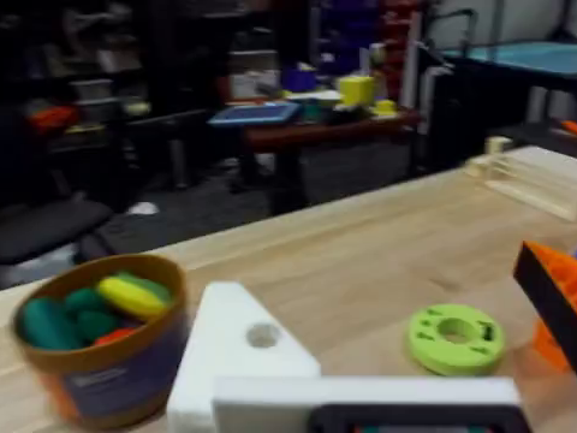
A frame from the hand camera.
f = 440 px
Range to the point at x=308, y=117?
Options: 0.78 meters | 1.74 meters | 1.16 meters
1.74 meters
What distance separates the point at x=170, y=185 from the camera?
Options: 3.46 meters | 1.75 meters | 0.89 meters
3.46 meters
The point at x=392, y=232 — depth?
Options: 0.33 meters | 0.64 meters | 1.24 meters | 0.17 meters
0.64 meters
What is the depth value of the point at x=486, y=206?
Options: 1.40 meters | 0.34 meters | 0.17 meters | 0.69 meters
0.69 meters
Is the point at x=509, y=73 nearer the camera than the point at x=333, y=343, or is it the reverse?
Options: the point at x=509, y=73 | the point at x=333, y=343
the point at x=333, y=343
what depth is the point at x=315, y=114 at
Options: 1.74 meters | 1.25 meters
1.74 meters
